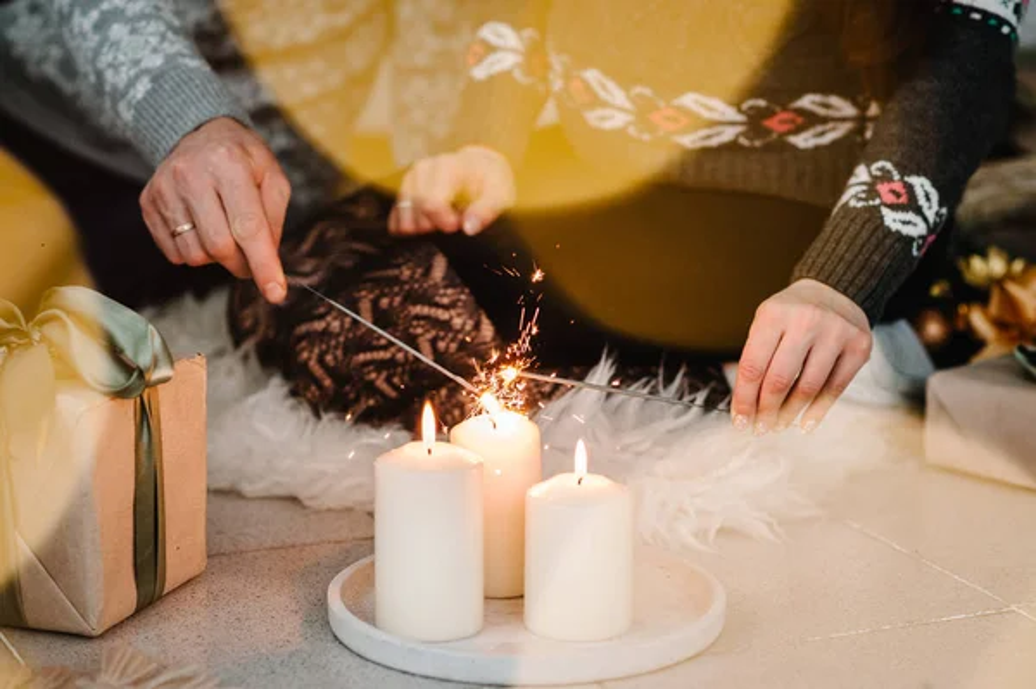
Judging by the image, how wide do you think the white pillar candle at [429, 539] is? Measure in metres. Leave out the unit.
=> 0.06
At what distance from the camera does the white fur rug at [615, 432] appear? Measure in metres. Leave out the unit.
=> 1.38
